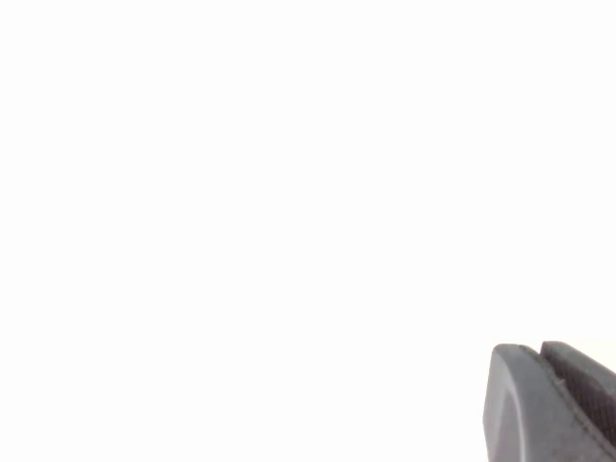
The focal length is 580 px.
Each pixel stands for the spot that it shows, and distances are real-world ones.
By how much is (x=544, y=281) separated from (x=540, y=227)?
5.0cm

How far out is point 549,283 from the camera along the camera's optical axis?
1.716ft

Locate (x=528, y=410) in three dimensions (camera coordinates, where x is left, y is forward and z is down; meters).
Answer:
(-0.033, 0.085, 0.025)

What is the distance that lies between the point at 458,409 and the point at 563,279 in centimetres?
15.4

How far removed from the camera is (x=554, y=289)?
52.4 cm

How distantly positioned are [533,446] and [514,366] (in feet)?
0.08

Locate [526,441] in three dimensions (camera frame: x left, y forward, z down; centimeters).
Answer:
(-3.0, 7.9, 2.7)

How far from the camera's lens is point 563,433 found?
3.08 inches

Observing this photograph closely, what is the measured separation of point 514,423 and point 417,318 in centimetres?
44.4

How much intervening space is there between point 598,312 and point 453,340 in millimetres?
131

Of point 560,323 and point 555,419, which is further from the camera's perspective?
point 560,323

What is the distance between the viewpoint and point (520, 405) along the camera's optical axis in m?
0.09

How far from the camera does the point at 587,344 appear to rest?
1.764ft

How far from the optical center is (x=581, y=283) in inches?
20.64

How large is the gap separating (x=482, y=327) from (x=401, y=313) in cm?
7.5

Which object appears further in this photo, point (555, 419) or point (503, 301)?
point (503, 301)

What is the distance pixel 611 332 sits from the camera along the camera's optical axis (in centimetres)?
53.1

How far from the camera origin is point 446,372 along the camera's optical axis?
542 mm

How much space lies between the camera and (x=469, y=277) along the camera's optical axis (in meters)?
0.52

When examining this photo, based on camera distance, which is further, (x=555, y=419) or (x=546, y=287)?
(x=546, y=287)

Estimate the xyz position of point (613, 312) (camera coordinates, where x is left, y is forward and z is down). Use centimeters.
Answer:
(-27.9, 52.9, 6.6)
